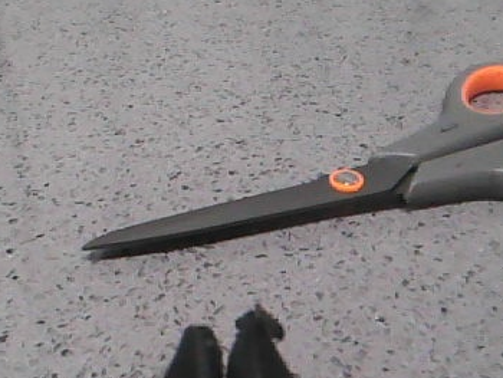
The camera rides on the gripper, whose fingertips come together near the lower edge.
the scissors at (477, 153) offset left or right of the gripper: 3 inches to the right
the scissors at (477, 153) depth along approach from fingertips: 5 inches
